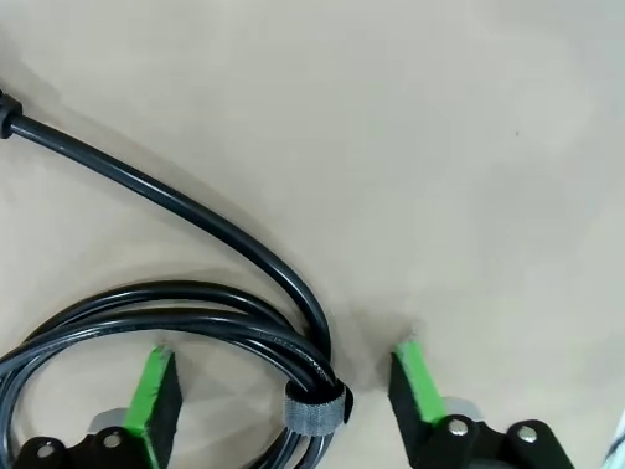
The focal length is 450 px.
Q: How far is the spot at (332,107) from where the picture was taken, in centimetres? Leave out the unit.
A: 12.4
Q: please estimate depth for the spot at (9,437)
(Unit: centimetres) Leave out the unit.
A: 14.1
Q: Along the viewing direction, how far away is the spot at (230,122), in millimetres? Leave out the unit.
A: 123
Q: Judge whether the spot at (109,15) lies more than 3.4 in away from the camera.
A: Yes
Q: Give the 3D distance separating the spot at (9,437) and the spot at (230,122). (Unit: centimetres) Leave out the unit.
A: 15.4
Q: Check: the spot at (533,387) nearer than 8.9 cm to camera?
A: No
